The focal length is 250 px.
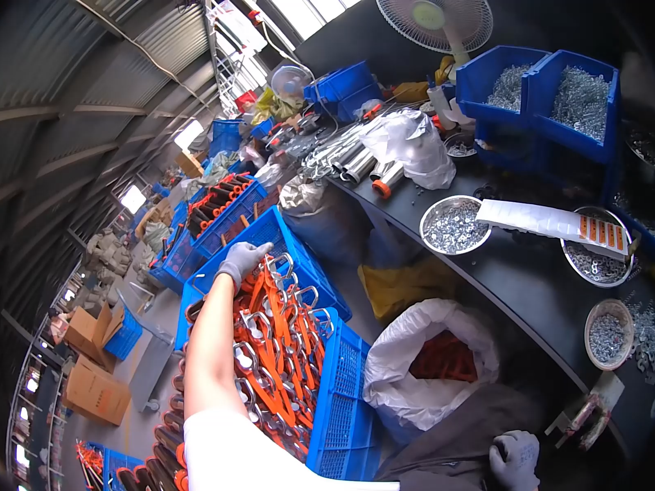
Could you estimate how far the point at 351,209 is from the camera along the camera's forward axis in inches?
51.30

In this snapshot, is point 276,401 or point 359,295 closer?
point 276,401

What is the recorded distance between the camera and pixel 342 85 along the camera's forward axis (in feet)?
3.93

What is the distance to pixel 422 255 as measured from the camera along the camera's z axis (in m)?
1.11

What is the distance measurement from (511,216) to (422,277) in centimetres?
64.2

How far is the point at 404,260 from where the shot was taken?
1.11 meters

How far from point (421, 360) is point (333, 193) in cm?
85.2

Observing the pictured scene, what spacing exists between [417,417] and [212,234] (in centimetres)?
182.0

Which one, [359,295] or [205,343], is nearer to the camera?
[205,343]

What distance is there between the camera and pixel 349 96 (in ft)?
4.11

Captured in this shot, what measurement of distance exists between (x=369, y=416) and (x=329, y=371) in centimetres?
31.9

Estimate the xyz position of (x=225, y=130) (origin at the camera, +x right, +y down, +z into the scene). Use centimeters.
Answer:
(-166.4, -191.6, 361.2)

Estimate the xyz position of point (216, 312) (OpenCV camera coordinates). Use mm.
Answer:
(-170, 103, 351)

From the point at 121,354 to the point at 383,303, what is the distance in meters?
3.37

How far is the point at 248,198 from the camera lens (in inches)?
74.93

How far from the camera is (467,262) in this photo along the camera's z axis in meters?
0.48

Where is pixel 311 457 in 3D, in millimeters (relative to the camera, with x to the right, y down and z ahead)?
(-27, 482, 419)

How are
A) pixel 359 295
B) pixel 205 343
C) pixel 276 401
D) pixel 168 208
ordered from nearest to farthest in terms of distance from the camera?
pixel 205 343 < pixel 276 401 < pixel 359 295 < pixel 168 208

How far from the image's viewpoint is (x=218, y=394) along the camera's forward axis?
232mm

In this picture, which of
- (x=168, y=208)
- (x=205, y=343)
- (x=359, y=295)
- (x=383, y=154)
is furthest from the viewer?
(x=168, y=208)

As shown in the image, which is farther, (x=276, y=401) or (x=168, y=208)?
(x=168, y=208)

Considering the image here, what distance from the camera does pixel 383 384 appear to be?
25.49 inches

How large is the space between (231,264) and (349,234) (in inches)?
36.71
